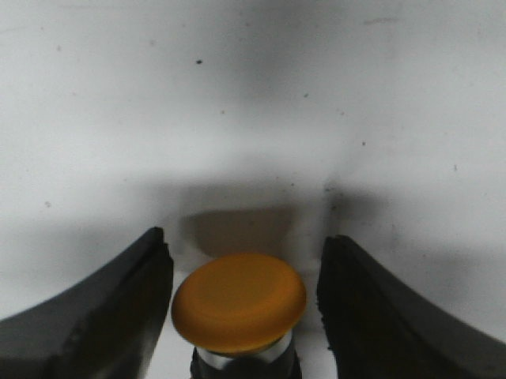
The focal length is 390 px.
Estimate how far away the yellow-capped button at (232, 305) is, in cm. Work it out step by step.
Actual span ≈ 3.7 cm
Edges: (176, 328), (300, 279)
Apparent span = √((300 - 176)² + (328 - 279)²) = 133 px
Distance from the camera = focal length · actual span / apparent span = 390 · 3.7 / 133 = 10.8 cm
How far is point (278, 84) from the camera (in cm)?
11.5
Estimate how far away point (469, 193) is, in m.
0.124
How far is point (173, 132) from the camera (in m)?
0.119
